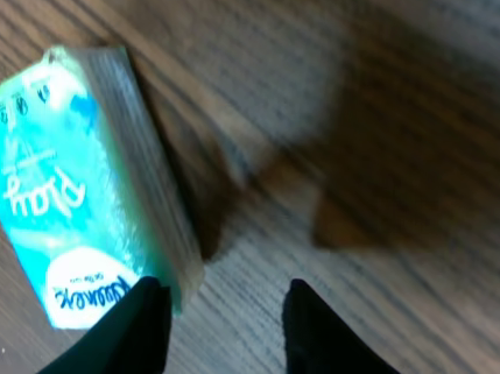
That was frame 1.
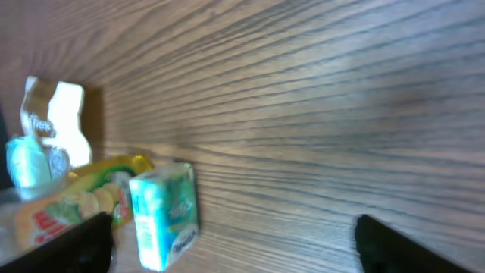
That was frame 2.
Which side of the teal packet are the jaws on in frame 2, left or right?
Right
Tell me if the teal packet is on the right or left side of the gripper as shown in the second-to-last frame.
Left
